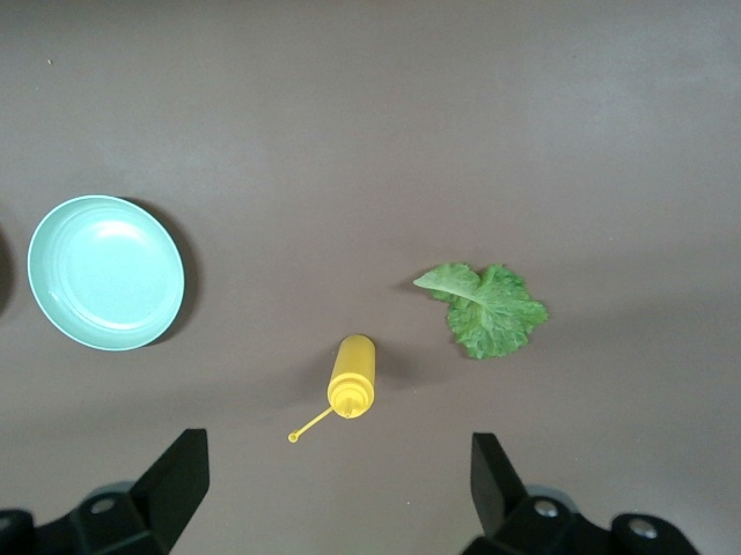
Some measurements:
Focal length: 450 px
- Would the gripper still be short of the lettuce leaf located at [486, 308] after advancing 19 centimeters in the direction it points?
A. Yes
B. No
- A
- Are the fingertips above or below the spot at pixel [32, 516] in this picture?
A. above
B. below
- A
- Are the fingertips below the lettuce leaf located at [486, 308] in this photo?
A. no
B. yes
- B
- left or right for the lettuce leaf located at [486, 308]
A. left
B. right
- B
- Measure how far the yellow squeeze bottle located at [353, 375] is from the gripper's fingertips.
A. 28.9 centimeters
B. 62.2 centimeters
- A
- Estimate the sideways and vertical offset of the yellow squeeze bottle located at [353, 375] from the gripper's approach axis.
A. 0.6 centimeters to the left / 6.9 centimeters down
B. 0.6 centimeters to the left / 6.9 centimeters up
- A
